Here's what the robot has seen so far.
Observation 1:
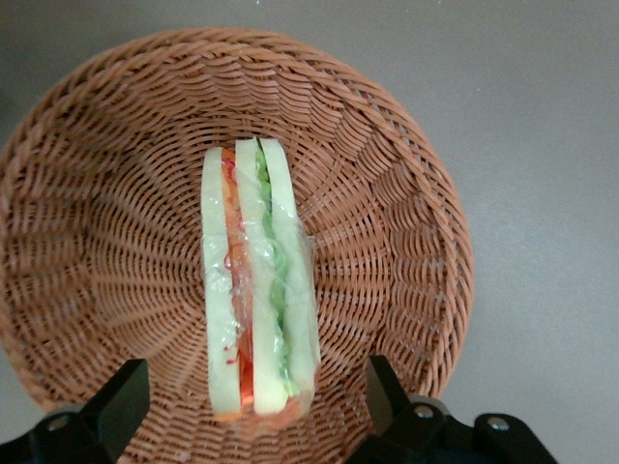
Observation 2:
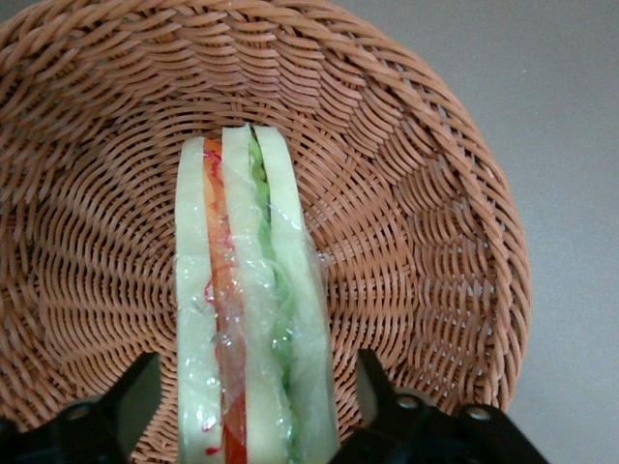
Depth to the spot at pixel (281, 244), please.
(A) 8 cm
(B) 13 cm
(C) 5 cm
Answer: B
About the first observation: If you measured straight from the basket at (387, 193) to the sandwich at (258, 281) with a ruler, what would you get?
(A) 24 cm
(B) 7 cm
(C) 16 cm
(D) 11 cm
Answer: D
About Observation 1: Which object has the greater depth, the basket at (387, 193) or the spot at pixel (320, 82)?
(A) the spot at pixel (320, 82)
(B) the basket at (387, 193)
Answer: B
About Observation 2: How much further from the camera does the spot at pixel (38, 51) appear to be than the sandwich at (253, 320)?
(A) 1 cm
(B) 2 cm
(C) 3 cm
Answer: C
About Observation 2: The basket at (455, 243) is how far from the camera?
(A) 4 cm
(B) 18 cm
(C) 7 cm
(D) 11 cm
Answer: B
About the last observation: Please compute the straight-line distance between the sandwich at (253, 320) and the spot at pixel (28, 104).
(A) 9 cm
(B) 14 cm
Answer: B
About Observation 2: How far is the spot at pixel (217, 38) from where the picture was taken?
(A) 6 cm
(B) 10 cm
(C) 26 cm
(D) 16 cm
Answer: D
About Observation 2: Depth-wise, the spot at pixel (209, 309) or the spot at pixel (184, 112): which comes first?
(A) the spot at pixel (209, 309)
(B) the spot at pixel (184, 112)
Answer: A
